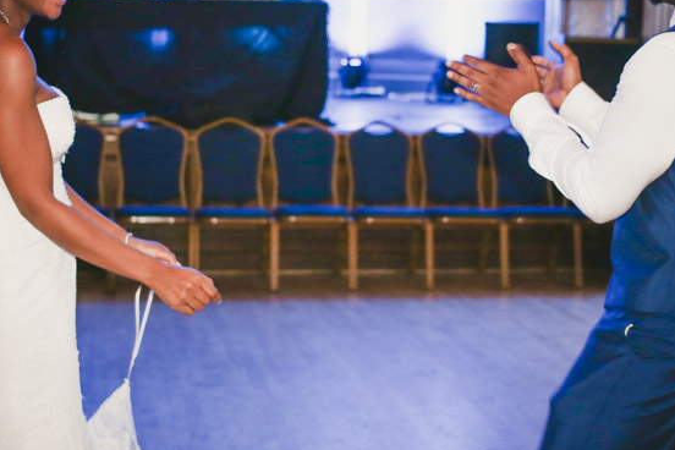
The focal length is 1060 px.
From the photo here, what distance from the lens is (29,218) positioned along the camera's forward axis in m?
1.98

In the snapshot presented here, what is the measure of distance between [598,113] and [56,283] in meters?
1.12

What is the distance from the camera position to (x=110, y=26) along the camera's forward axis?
22.3ft

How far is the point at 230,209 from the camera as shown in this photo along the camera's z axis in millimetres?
6100

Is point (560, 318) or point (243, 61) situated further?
point (243, 61)

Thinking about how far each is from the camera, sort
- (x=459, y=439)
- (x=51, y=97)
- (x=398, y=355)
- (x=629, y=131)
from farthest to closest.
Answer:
(x=398, y=355) → (x=459, y=439) → (x=51, y=97) → (x=629, y=131)

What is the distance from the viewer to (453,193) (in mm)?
6443

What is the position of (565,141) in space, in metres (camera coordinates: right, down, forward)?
(0.41, -0.15, 1.91)

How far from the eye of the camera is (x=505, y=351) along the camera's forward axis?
497cm

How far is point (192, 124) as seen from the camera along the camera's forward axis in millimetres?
6849

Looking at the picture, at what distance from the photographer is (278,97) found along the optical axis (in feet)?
23.1

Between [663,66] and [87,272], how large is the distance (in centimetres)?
506

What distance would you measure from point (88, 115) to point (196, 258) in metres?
1.46

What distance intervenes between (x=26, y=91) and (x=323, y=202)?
4.43 m

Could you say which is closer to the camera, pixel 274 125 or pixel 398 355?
pixel 398 355

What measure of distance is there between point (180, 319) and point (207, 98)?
1.87m

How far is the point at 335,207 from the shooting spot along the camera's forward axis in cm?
624

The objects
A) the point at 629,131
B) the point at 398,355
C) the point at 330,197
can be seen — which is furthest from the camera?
the point at 330,197

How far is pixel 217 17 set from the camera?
6900 mm

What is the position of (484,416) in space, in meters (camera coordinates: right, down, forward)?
(0.56, 0.73, 4.10)

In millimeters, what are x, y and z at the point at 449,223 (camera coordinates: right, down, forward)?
(663, -12, 6294)

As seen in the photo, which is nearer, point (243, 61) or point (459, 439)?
point (459, 439)

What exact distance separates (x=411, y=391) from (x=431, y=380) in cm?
18
